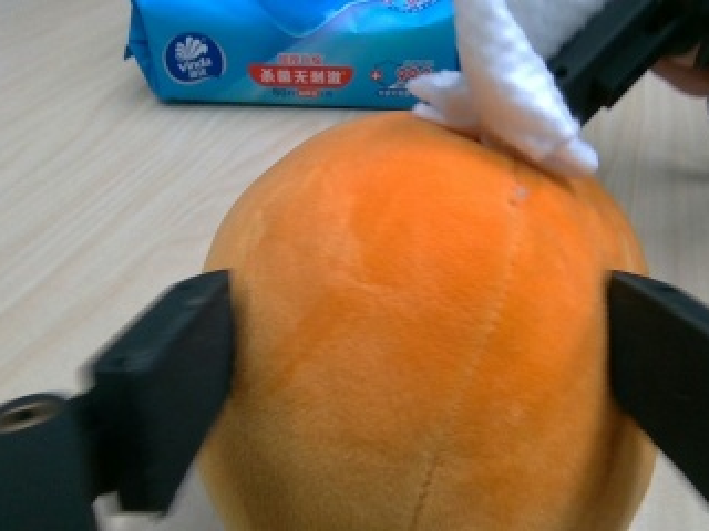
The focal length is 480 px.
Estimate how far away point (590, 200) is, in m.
0.100
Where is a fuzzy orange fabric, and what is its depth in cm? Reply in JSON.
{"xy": [422, 414], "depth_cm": 7.5}
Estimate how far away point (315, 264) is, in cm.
8.4
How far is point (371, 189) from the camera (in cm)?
8.7
